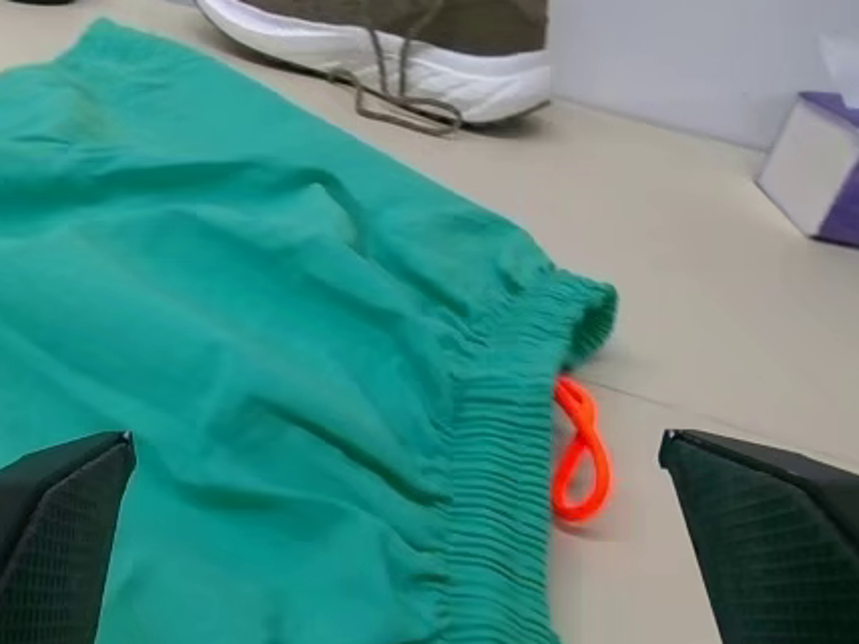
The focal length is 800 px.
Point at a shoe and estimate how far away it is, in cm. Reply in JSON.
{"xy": [402, 9], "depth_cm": 46.5}
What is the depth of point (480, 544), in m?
0.186
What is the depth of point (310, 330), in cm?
24.1
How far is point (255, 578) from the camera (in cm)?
17.1
